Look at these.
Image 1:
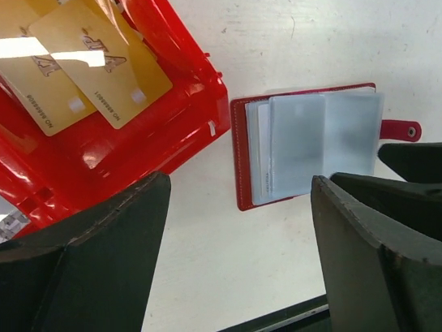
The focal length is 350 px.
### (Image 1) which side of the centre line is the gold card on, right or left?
left

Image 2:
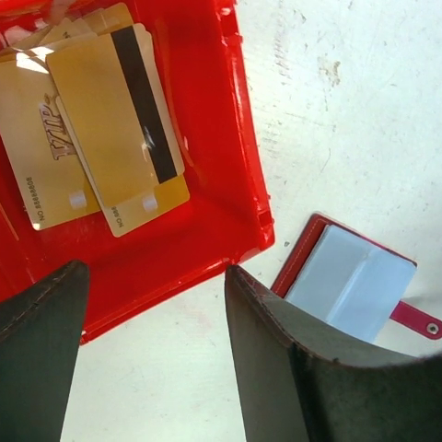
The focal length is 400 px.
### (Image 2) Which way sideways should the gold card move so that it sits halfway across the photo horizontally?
right

